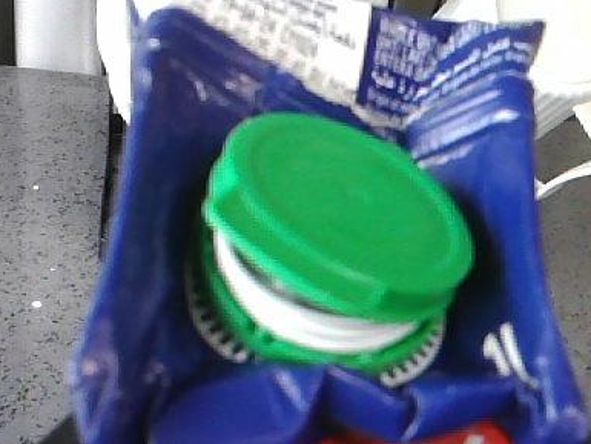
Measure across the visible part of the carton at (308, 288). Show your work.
Actual span ≈ 4.4 cm
Endpoints: (99, 288), (547, 288)
Span in the image = 547 − 99 = 448 px
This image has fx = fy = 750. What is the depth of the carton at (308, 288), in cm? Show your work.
Distance from the camera = focal length × actual span ÷ span in the image = 750 × 4.4 ÷ 448 = 7.4 cm
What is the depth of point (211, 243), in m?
0.076
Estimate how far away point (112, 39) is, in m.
0.272
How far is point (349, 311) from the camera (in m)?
0.072
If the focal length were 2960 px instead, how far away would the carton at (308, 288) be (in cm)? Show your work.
Distance from the camera = focal length × actual span ÷ span in the image = 2960 × 4.4 ÷ 448 = 29.1 cm
